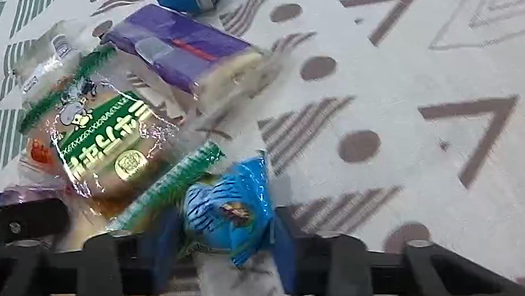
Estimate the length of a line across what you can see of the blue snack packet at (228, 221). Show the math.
True span ≈ 3.1 cm
Opposite edges: (222, 175), (235, 264)
Span in the image = √((235 − 222)² + (264 − 175)²) = 90 px
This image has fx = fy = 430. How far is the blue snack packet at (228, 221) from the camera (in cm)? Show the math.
Distance = focal length × true span / span in the image = 430 × 3.1 / 90 = 14.8 cm
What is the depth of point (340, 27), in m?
0.215
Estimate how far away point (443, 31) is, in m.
0.186
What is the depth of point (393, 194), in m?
0.156
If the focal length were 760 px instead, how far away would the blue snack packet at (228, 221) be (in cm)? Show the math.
Distance = focal length × true span / span in the image = 760 × 3.1 / 90 = 26.2 cm
